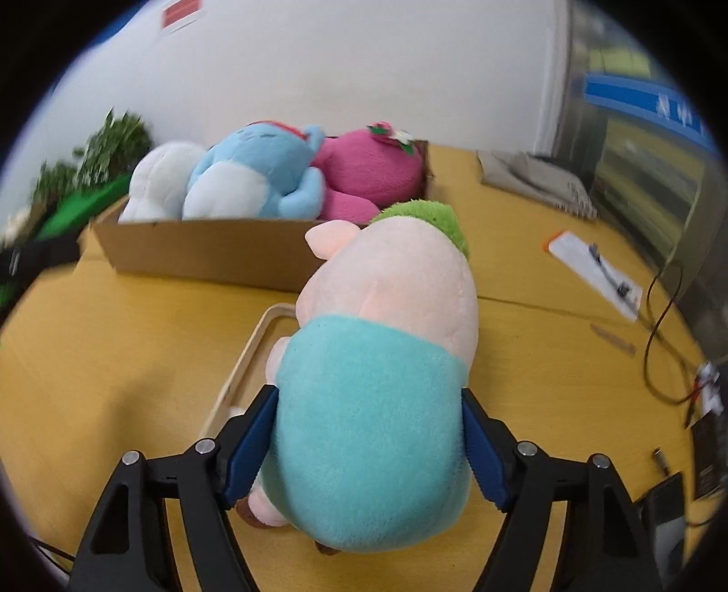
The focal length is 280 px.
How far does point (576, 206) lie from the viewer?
461mm

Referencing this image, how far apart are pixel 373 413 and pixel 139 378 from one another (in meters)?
0.223

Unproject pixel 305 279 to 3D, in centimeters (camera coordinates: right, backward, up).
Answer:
(-5.3, -24.7, 3.1)

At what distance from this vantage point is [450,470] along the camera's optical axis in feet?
0.278

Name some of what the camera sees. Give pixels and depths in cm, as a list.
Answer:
- pink pig plush (382,364): 9.5 cm

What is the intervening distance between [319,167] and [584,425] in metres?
0.402

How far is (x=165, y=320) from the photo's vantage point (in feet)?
0.759

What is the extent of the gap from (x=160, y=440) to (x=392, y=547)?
0.176m

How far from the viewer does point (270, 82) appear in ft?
2.327

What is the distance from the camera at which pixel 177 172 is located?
10.49 inches

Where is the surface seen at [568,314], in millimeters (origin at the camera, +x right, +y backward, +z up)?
(227, -251, -1)

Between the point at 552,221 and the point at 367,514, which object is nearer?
the point at 367,514

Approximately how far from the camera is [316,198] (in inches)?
11.13

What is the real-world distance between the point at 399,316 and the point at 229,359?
160 millimetres

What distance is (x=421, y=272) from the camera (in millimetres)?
117

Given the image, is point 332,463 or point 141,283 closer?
point 332,463

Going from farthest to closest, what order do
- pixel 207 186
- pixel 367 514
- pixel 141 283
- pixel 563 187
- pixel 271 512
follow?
1. pixel 563 187
2. pixel 141 283
3. pixel 207 186
4. pixel 271 512
5. pixel 367 514

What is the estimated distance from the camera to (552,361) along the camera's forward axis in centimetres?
20.9
